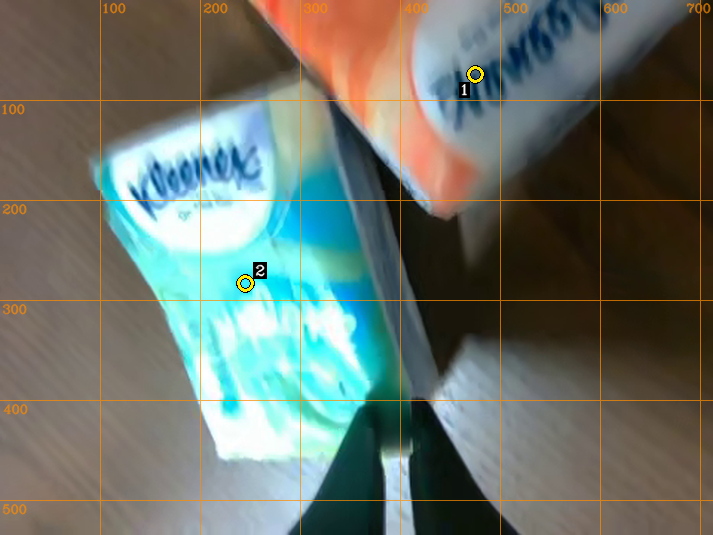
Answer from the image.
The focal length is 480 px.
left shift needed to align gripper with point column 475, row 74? no
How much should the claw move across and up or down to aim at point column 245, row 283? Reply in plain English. Slide 2.7 cm to the left and 2.8 cm up.
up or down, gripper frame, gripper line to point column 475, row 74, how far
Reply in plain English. Just 6.7 cm up.
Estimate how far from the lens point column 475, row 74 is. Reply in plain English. Roughly 6.8 cm from the viewpoint.
